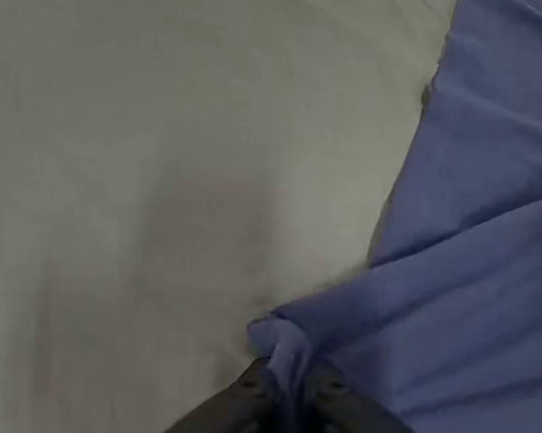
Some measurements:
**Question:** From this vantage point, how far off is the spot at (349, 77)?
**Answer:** approximately 179mm

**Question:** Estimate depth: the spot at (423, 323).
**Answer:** approximately 138mm

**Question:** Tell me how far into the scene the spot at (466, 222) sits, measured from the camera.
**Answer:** approximately 153mm

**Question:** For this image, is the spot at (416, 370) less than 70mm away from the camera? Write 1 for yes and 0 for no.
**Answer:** 0

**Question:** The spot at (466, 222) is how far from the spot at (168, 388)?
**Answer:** approximately 134mm

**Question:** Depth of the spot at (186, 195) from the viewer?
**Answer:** approximately 146mm

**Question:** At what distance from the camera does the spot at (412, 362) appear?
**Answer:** approximately 135mm

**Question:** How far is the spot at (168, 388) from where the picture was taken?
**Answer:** approximately 117mm

